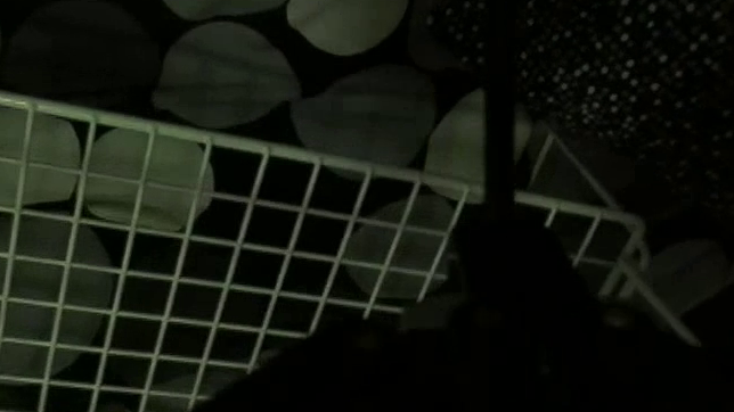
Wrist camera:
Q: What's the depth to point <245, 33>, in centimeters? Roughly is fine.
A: Approx. 52 centimeters.
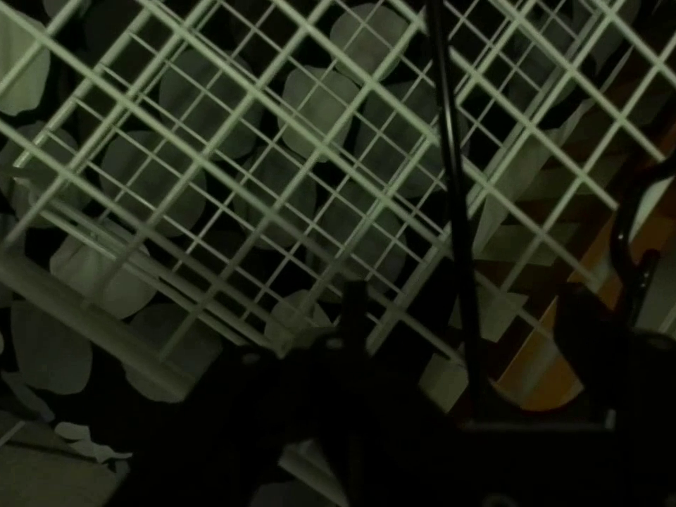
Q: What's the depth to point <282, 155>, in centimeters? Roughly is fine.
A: Approx. 49 centimeters.
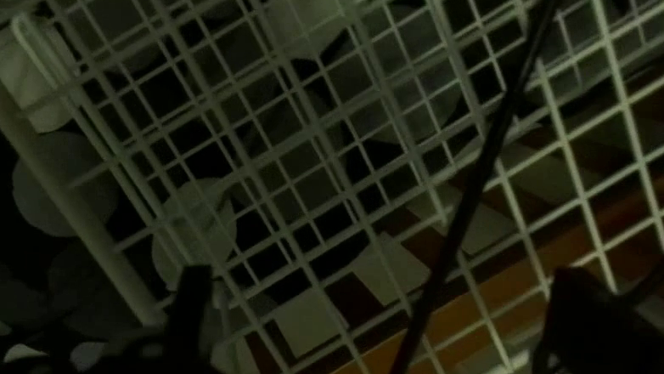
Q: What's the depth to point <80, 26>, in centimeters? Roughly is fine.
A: Approx. 49 centimeters.
